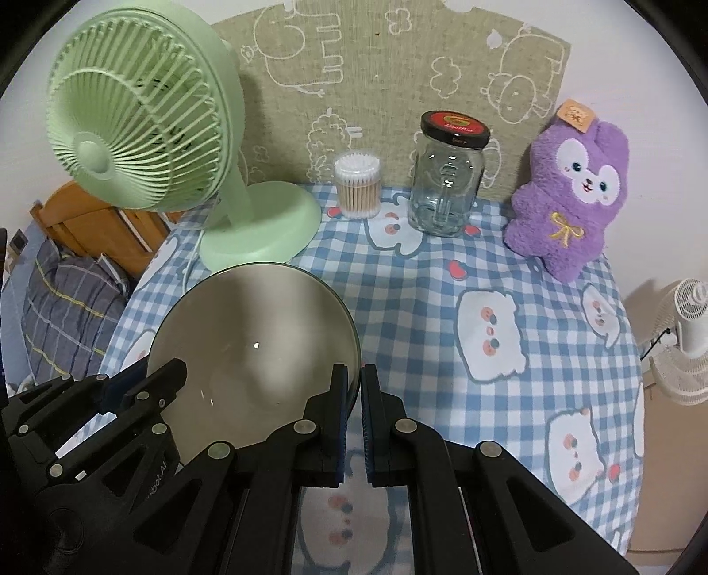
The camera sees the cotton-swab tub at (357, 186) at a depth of 0.294 metres.
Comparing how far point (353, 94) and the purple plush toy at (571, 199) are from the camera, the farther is point (353, 94).
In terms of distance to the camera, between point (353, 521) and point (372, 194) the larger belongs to point (372, 194).
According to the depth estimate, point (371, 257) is 0.304 metres from the camera.
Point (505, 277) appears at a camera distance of 0.279 metres.
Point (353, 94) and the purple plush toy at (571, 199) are 0.279 metres apart.
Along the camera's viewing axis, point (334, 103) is 0.271 metres out.
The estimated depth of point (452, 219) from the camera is 0.285 metres.
